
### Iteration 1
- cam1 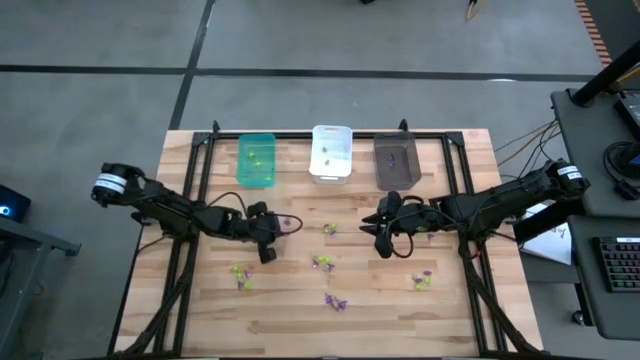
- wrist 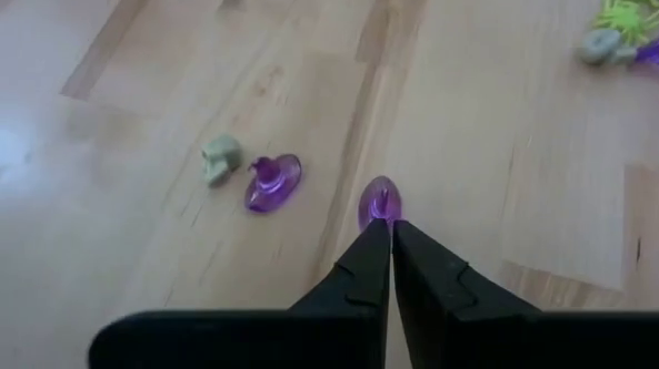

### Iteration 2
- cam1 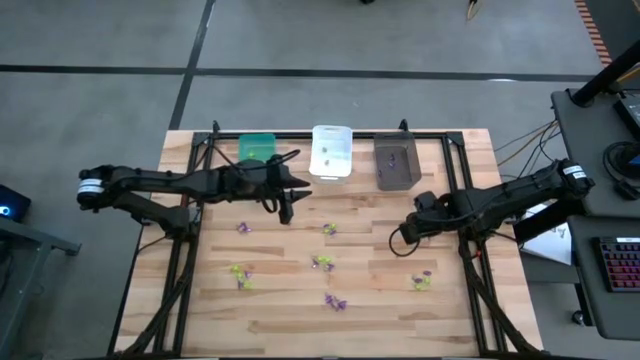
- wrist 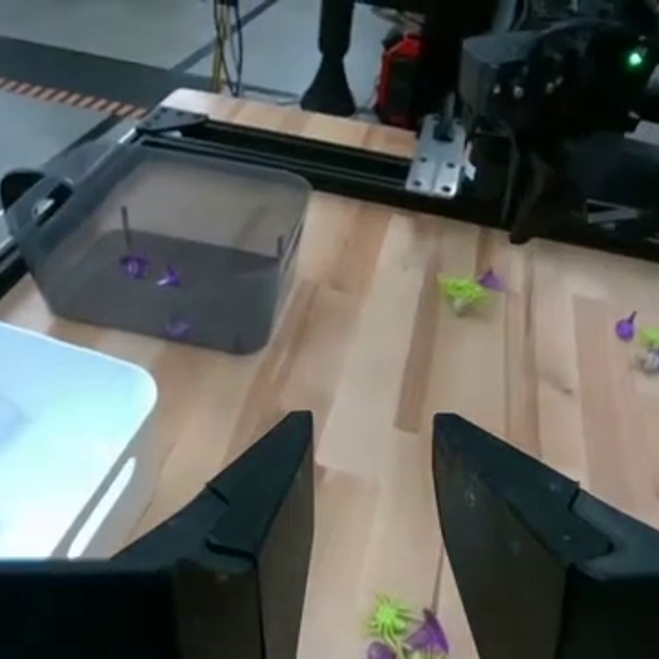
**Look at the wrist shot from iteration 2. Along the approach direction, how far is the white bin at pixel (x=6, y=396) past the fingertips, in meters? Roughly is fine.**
0.23 m

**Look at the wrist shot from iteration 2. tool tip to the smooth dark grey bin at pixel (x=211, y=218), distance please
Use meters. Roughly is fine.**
0.44 m

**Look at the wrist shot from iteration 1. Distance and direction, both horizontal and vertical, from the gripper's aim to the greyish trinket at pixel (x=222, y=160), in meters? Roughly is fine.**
left 0.06 m / up 0.02 m

